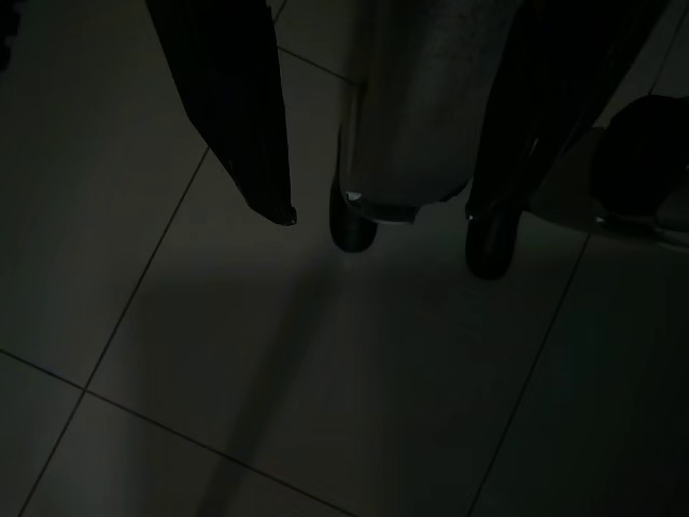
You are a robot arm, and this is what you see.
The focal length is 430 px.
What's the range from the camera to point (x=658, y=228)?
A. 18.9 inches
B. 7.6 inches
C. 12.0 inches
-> C
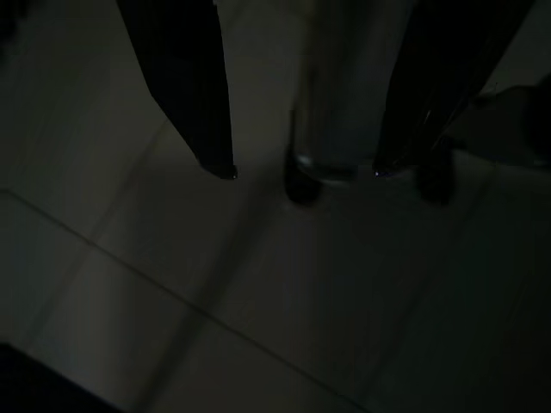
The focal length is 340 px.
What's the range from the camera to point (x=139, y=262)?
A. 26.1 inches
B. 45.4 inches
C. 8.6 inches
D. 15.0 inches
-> A
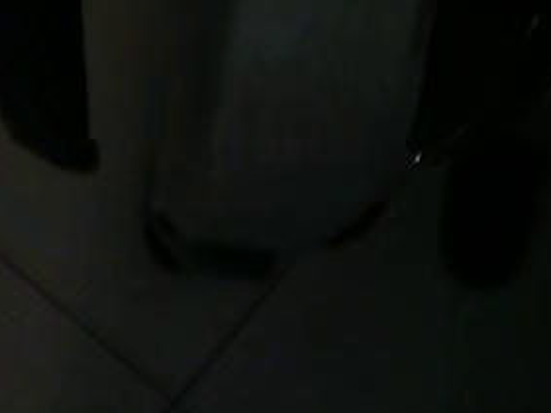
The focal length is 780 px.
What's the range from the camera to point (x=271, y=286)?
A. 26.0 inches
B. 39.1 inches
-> A
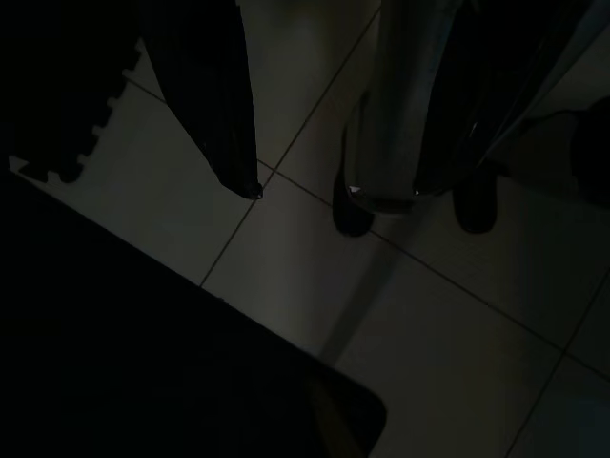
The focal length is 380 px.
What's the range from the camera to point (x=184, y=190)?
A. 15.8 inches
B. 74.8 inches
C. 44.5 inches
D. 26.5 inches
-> D
